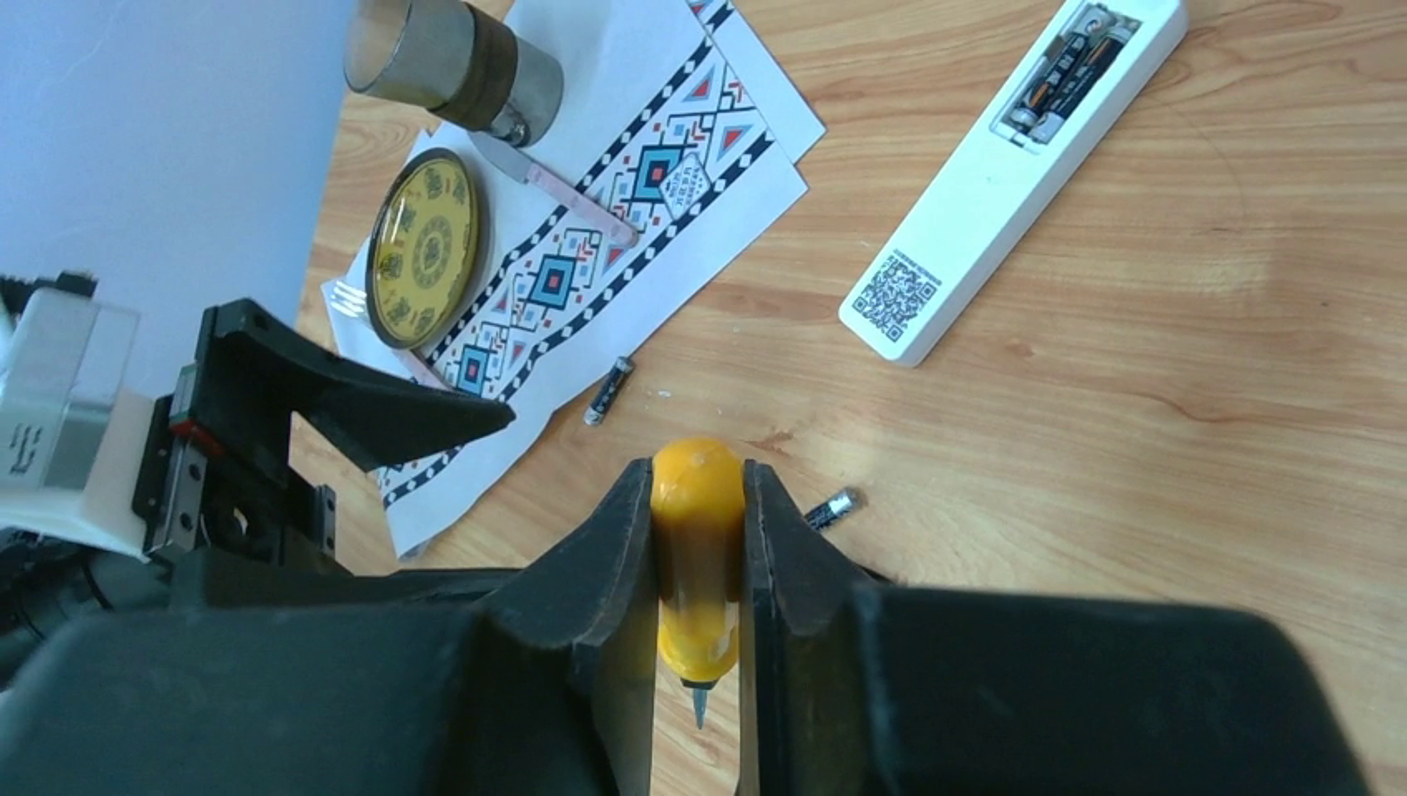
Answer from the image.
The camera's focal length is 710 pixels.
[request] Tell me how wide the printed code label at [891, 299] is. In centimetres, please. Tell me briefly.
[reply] Just about 2.3 cm.
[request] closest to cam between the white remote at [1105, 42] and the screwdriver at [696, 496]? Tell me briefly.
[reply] Looks like the screwdriver.
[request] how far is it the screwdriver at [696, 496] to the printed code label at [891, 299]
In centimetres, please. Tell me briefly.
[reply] About 17.9 cm.
